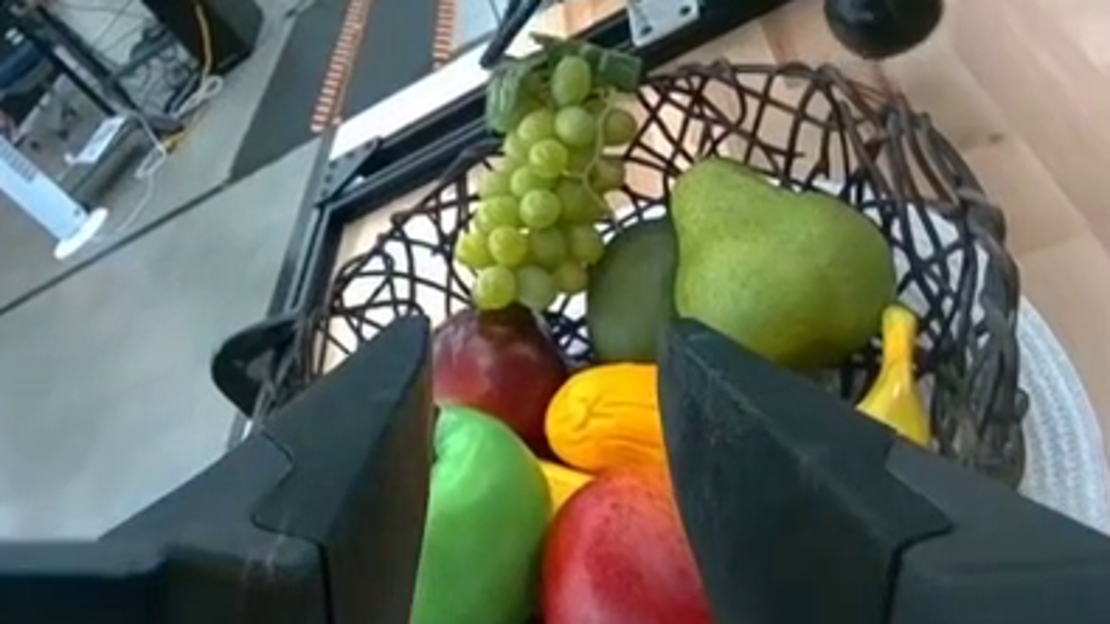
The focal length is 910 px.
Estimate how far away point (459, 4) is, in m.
3.281
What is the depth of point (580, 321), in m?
0.449
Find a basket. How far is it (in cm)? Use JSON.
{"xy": [830, 133], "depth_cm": 37.4}
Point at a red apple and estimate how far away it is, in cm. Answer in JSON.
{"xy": [622, 600], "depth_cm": 24.7}
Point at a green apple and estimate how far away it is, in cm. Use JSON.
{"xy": [487, 496], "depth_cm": 28.9}
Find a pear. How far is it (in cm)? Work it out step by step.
Pixel: (785, 268)
Edges: (679, 234), (883, 308)
Apparent size = √((883 - 679)² + (308 - 234)²) = 217 px
True size ≈ 7.8 cm
Distance from the camera = focal length · true size / apparent size = 910 · 7.8 / 217 = 32.7 cm
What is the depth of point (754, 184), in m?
0.355
